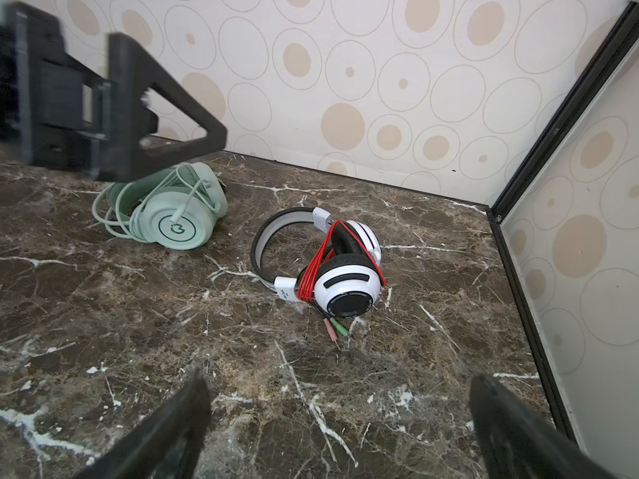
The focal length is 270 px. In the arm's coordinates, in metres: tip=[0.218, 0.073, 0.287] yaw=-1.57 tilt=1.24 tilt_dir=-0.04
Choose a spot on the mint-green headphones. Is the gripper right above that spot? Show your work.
Mint-green headphones: at (177, 218)
Where the gripper would land: (311, 474)
Gap right in the picture ≈ -0.223 m
Gap up in the picture ≈ 0.274 m
Picture right, in the arm's axes = (cos(yaw), sin(yaw)) = (cos(-1.57), sin(-1.57)) = (0.001, -1.000)
Picture up, in the arm's axes = (-sin(yaw), cos(yaw)) = (1.000, 0.001)
Move = gap right · picture right + gap up · picture up = -0.223 · (0.001, -1.000) + 0.274 · (1.000, 0.001) = (0.274, 0.223) m
Target = tip + move = (0.218, 0.073) + (0.274, 0.223) = (0.492, 0.296) m
Length of the move = √(0.274² + 0.223²) = 0.353 m
Lined up (within 0.02 m)? 0.353 ≥ 0.02, so no
